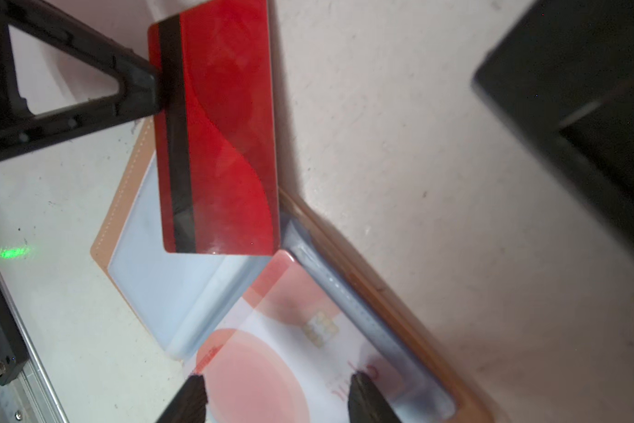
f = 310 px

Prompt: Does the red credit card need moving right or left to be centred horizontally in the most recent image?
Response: right

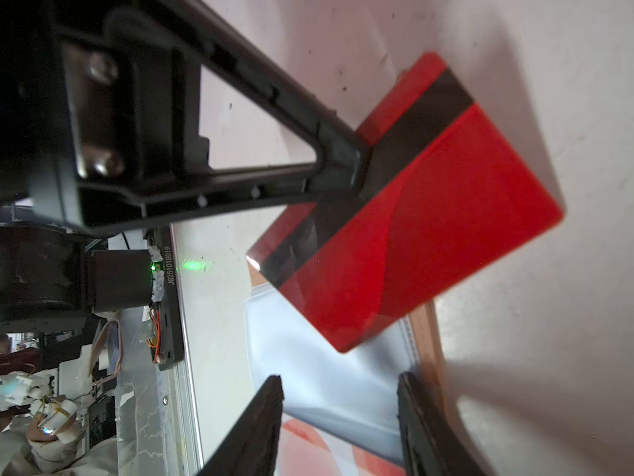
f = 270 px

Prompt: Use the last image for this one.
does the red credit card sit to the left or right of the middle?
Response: right

